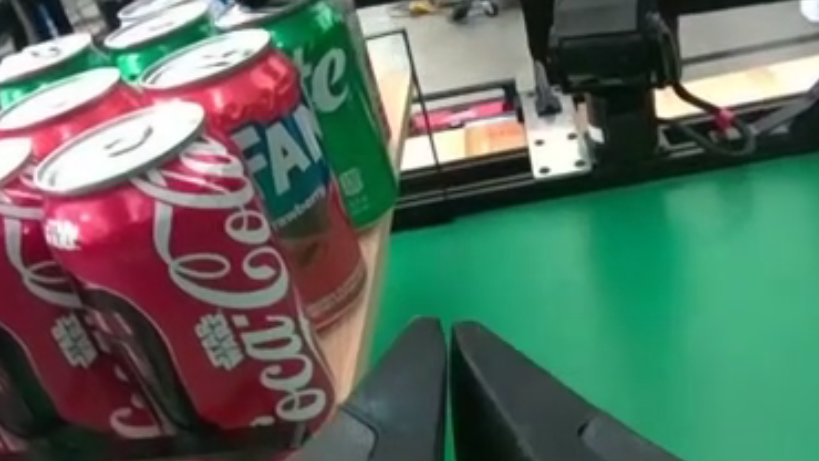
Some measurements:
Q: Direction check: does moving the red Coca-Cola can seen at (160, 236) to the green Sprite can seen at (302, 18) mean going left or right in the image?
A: right
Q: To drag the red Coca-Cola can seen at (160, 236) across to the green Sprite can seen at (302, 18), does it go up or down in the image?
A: up
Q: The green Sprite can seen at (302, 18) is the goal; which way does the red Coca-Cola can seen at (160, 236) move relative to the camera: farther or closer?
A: farther
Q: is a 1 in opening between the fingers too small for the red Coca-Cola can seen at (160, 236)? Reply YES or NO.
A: YES
